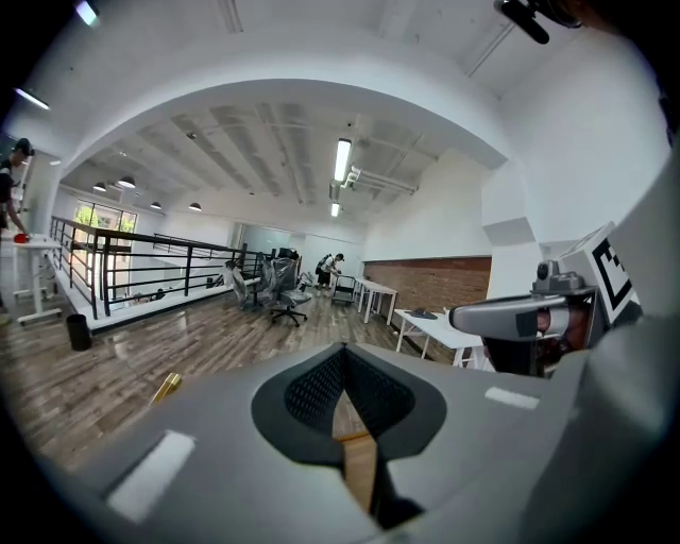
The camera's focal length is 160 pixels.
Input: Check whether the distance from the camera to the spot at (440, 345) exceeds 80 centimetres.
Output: Yes.
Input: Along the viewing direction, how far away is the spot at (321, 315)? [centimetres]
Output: Roughly 321.4 centimetres from the viewpoint.
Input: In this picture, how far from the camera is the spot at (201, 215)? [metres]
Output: It's 4.379 metres away.
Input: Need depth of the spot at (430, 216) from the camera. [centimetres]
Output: Its depth is about 220.5 centimetres.
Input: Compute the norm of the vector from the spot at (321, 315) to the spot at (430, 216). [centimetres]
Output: The distance is about 270.0 centimetres.
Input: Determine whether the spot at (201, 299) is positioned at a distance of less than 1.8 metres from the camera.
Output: No.
